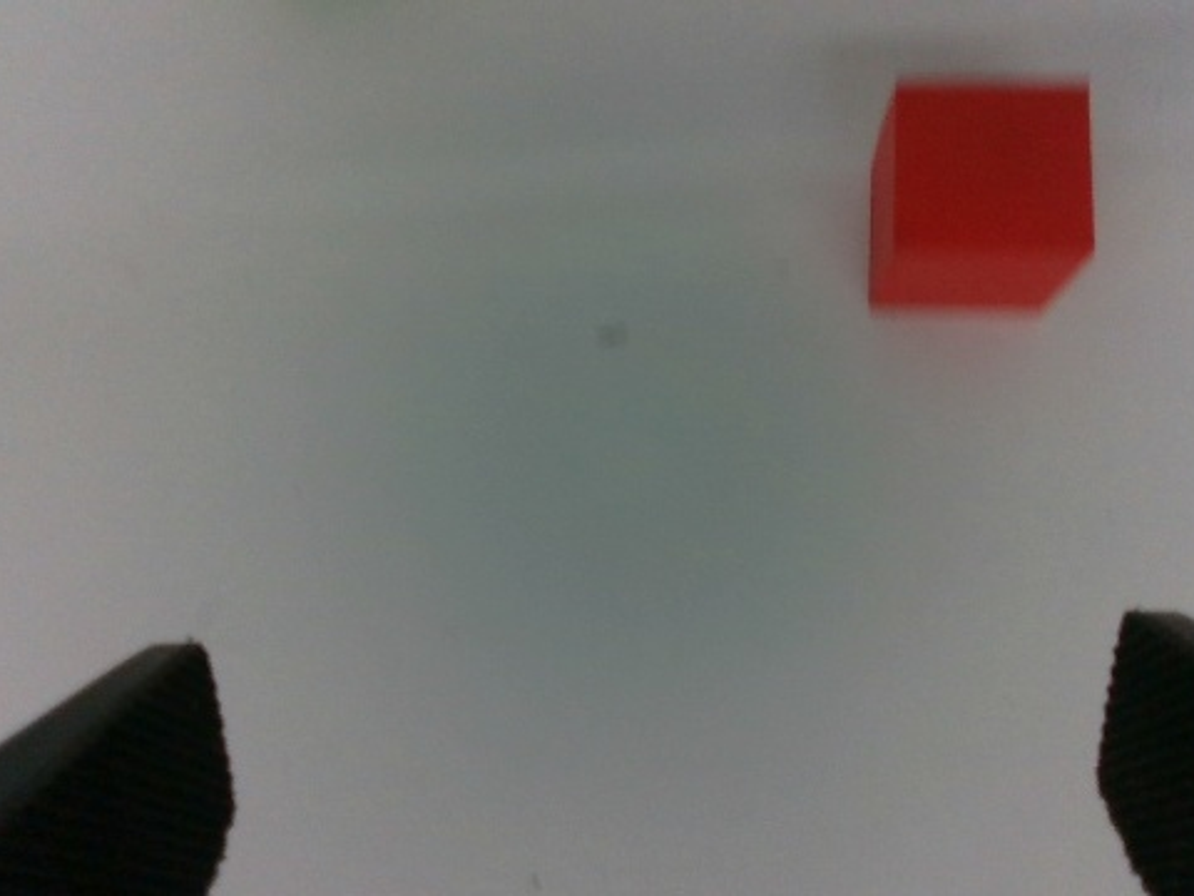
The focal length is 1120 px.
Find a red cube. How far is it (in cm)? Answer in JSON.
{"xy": [978, 195], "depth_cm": 28.1}
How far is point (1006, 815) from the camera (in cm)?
31.1
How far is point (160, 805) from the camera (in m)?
0.11
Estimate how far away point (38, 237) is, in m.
0.36
